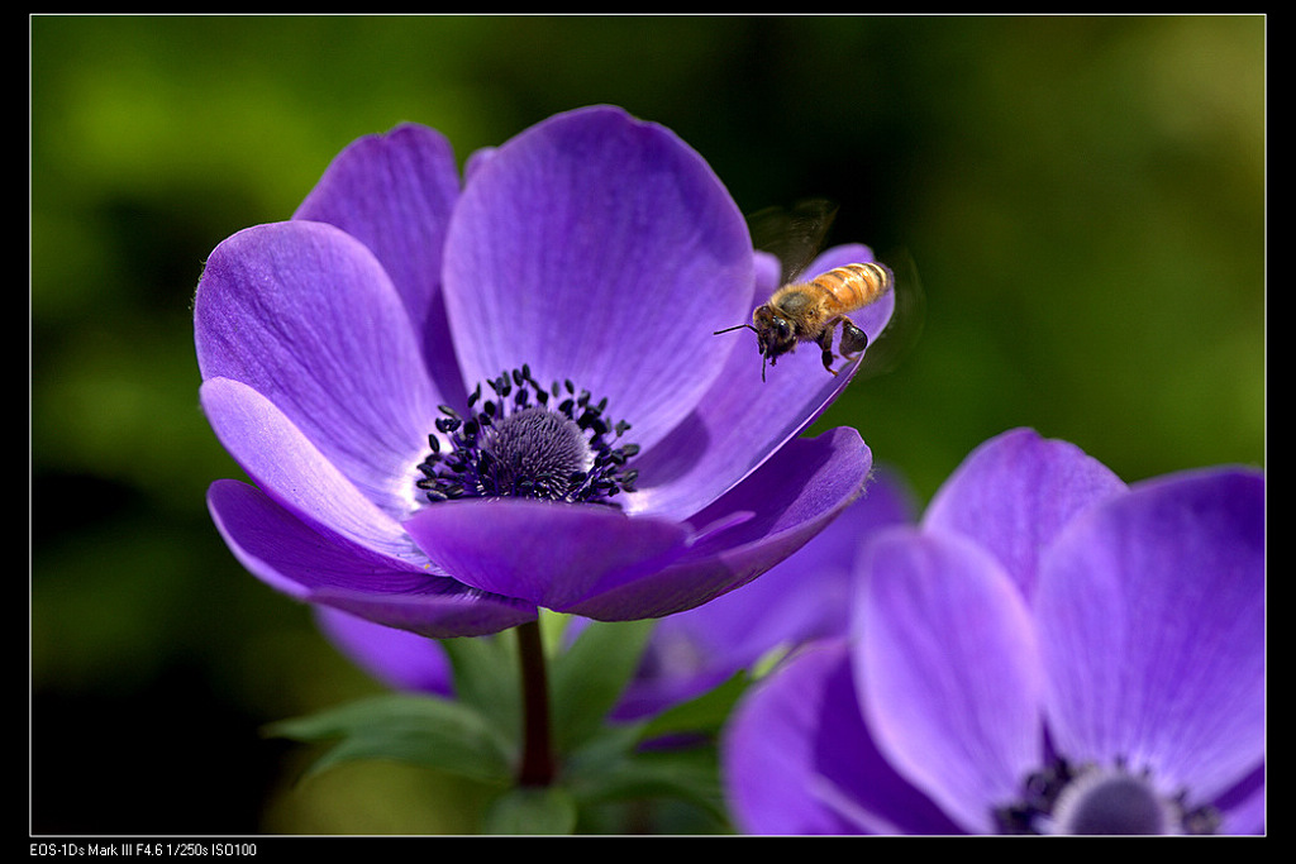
(1) Does the purple flower at bottom right at [1029, 666] appear closer to the camera than the purple anemone flower at [510, 386] in this picture?
Solution: Yes
(2) Which one is more in the foreground, the flower center disc at [528, 445] or the surface at [219, 585]?
Solution: The flower center disc at [528, 445]
(3) Looking at this photo, what's the depth of the green leaf at [406, 735]? No need to be exact.
Solution: 17 centimetres
(4) which of the surface at [403, 359] and the surface at [55, 235] does the camera see from farther away
Solution: The surface at [55, 235]
(5) How far are the green leaf at [406, 735] and the surface at [579, 295] from each other? No need to be exact.
Solution: 4 centimetres
(6) distance the purple anemone flower at [510, 386] and the purple flower at bottom right at [1029, 666]
No need to be exact.
Solution: 6 centimetres
